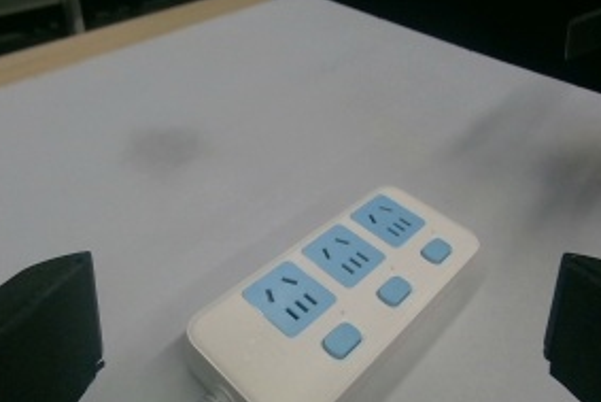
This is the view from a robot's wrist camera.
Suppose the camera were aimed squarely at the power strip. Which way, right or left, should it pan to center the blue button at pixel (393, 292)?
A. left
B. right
B
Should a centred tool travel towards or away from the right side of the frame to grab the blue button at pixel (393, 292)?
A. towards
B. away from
A
